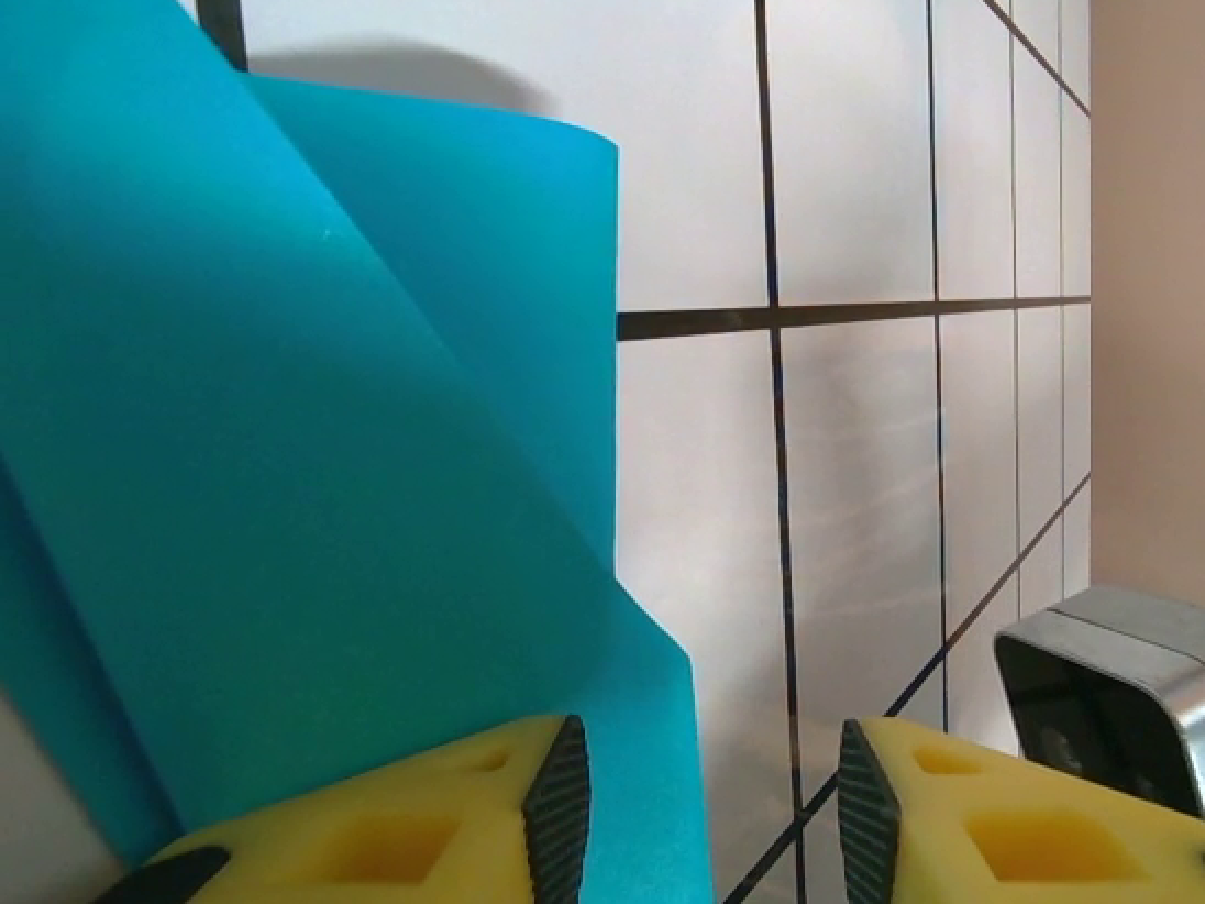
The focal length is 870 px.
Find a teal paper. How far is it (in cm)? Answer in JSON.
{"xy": [319, 566], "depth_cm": 7.2}
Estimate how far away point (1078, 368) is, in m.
0.461
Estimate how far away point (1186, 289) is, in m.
0.520
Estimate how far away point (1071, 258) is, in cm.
43.5
